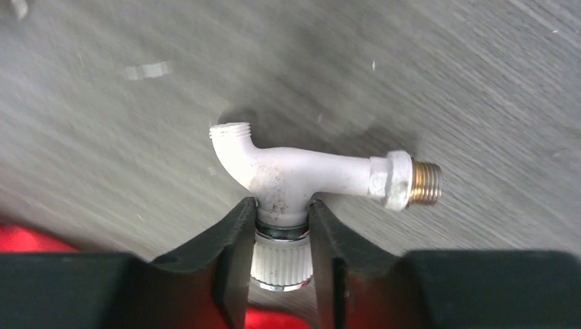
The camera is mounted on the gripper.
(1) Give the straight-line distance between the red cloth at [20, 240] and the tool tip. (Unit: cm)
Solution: 16.3
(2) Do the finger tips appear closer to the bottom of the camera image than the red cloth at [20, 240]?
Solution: no
